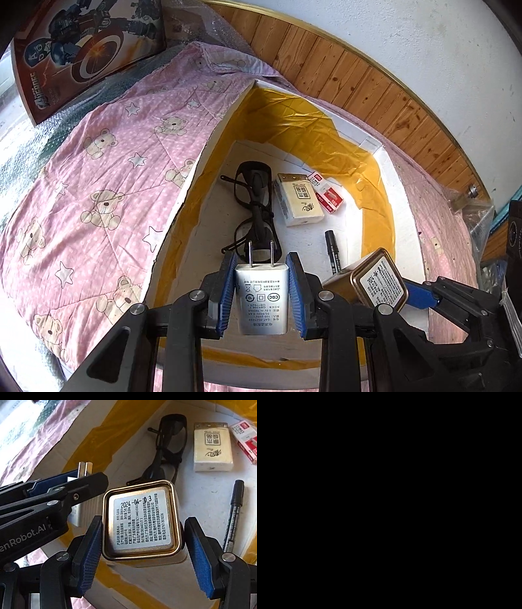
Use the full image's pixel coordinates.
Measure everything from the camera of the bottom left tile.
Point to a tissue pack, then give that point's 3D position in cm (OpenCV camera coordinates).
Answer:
[211,449], at (11.0, -7.1, 22.2)

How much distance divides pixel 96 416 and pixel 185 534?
0.18 metres

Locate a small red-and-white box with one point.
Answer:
(250, 442)

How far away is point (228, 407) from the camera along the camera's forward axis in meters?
0.24

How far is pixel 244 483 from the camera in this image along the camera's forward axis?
0.673 feet

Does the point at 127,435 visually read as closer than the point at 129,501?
No

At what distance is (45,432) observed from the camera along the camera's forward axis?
1.327 ft

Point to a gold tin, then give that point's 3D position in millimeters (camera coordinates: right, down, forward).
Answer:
(141, 523), at (8, 11, 108)

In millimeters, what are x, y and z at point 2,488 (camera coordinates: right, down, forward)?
(-112, -9, 139)

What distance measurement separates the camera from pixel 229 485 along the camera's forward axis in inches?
8.77

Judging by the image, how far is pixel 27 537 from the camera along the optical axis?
0.08 meters

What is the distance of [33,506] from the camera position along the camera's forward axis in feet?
0.31

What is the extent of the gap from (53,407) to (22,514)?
0.45 meters

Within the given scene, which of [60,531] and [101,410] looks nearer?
[60,531]

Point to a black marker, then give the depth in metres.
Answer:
(235,510), 0.197 metres

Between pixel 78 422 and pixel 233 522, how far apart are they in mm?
216

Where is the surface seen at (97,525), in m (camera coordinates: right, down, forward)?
(-0.018, 0.013, 0.111)

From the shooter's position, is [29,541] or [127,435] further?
[127,435]

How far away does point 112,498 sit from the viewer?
0.395ft

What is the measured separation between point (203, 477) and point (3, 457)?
1.657 feet

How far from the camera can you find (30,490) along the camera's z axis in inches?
5.95
